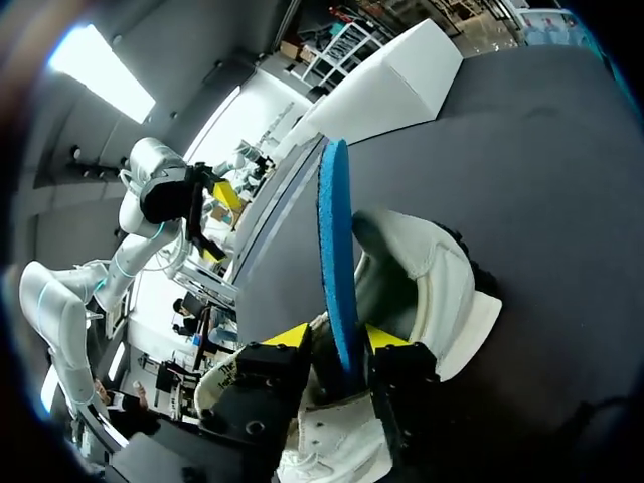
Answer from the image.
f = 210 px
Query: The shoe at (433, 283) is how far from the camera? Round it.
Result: 10 centimeters from the camera.
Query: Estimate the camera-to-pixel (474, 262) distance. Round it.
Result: Roughly 16 centimeters.
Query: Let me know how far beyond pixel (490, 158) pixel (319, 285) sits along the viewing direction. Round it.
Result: Estimated 16 centimeters.
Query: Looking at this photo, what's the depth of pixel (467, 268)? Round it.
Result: About 11 centimeters from the camera.
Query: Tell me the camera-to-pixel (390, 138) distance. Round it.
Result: Looks like 39 centimeters.
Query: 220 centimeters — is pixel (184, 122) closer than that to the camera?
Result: No.
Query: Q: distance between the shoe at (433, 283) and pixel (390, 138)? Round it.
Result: Roughly 39 centimeters.
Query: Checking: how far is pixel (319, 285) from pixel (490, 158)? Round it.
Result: ~31 centimeters
